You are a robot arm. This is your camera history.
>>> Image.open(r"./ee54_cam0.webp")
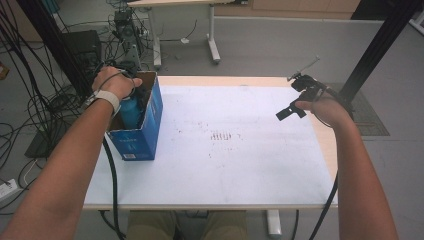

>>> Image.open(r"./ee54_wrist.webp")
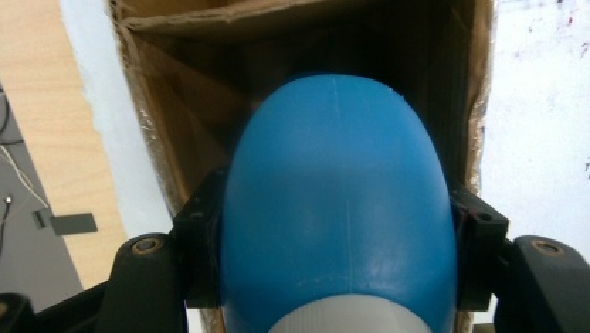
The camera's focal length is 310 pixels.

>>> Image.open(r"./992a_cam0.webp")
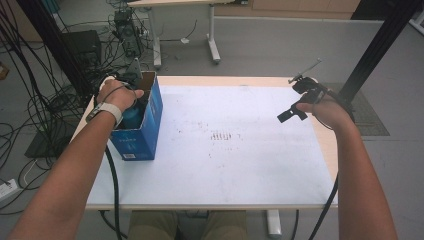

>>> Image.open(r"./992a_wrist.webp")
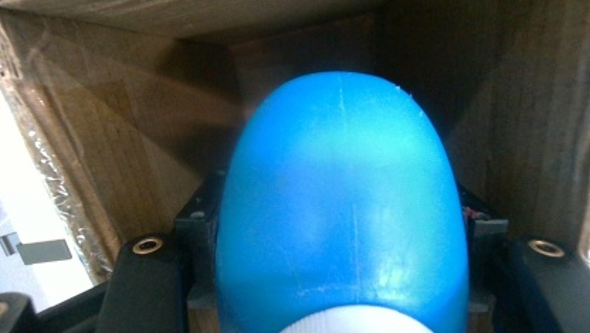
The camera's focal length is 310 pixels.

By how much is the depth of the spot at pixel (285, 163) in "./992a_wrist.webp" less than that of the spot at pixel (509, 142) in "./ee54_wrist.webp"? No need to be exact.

192 mm

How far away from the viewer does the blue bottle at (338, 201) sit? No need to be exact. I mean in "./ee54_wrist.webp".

~68 mm

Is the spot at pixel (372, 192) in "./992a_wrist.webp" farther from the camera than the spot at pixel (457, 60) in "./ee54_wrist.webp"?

no

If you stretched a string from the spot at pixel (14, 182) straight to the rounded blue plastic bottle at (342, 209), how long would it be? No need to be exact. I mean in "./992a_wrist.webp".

~316 mm

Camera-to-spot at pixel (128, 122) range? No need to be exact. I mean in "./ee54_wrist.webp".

~277 mm

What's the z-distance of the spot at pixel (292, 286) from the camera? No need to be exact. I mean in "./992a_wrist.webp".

~60 mm

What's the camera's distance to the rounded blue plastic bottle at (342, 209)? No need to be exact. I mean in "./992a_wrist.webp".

~63 mm

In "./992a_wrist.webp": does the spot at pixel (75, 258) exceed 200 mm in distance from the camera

yes

